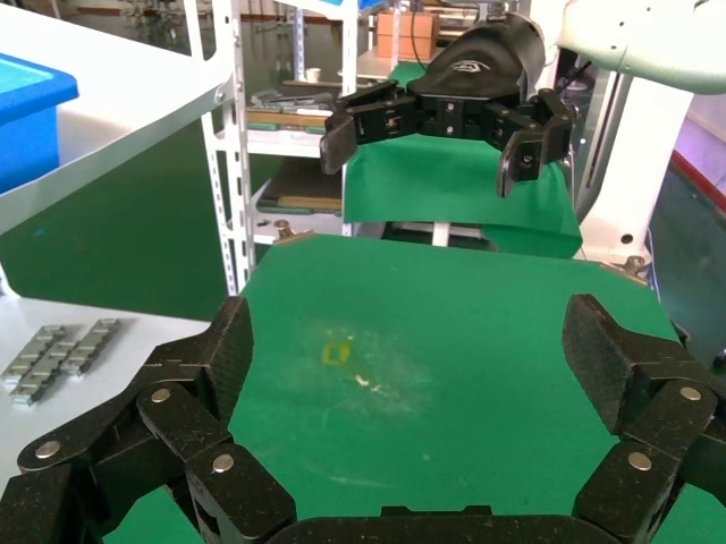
Is the point at (428, 211) nearer to the point the photo was taken from than the point at (374, 258)? Return JSON.
Answer:
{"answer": false}
Taking the point at (659, 413) as the closer one, how much farther is the point at (408, 387) (cm)? Return JSON.
Answer:
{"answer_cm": 43.7}
From where this photo was taken, how far away is the point at (640, 375) (cm)? Return JSON.
Answer:
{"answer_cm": 11.5}
Estimate the distance between the camera and the point at (155, 185). In cm, please. Return JSON.
Answer:
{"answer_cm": 268.0}
